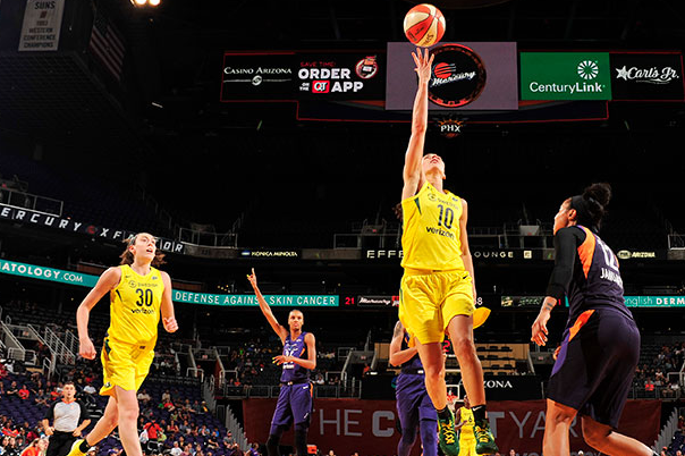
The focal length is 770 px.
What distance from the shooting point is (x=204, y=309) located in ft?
117

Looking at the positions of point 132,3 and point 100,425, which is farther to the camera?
point 132,3

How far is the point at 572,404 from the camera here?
14.1 feet

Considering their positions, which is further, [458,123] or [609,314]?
[458,123]

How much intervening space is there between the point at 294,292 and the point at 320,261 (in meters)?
1.82

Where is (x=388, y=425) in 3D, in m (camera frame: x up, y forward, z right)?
(-6.46, 25.51, 1.55)

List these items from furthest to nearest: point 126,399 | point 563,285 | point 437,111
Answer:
point 437,111 → point 126,399 → point 563,285

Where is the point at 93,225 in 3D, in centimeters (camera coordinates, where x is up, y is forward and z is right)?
(14, 3067, -935)

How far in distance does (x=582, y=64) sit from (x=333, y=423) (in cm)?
1399

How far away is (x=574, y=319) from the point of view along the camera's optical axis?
451cm

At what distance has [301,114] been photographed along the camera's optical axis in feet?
81.3

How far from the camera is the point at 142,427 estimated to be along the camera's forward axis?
21.4 meters

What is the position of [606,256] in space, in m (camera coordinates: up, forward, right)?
(-0.18, 4.65, 1.64)

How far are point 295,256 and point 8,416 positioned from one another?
44.0 ft

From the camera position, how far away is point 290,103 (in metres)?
28.3

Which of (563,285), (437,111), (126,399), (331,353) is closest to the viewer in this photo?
(563,285)

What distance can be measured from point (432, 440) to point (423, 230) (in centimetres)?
340

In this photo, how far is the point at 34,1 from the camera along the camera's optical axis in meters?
23.8

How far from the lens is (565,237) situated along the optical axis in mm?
4453

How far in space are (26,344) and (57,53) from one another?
37.3 ft

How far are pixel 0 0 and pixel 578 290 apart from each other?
932 inches

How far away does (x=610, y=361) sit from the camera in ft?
14.1

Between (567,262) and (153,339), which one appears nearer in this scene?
(567,262)
